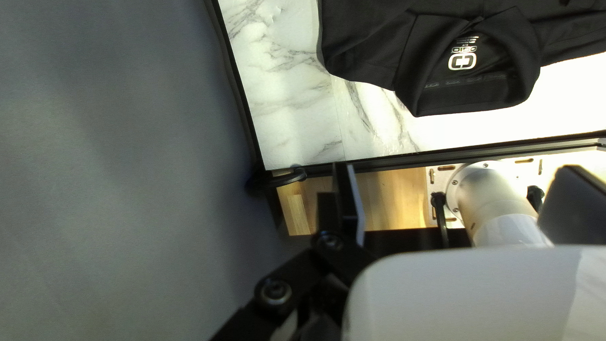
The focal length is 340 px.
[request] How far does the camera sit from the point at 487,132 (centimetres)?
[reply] 55.1 centimetres.
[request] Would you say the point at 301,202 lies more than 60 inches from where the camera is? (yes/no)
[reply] No.
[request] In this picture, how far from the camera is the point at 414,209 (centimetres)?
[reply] 64.4 centimetres.
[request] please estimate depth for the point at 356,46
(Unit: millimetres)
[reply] 521 millimetres.
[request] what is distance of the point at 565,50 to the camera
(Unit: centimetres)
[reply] 47.5 centimetres.
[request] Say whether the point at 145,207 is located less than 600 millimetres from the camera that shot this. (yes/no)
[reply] Yes.
